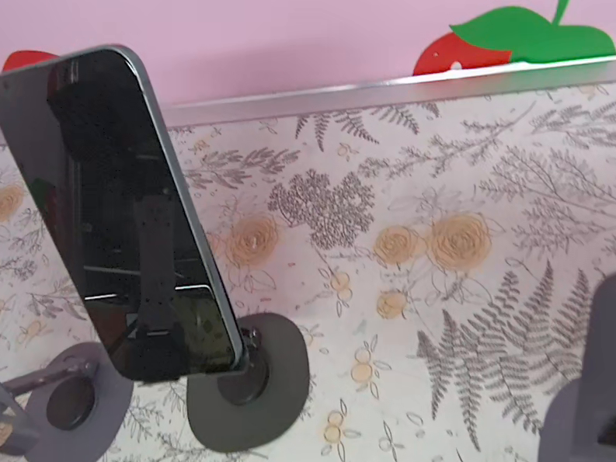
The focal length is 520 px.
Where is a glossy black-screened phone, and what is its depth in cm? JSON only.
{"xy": [78, 116], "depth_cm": 21.6}
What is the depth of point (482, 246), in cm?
32.6
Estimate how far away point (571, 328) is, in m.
0.291
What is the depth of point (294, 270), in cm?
35.5
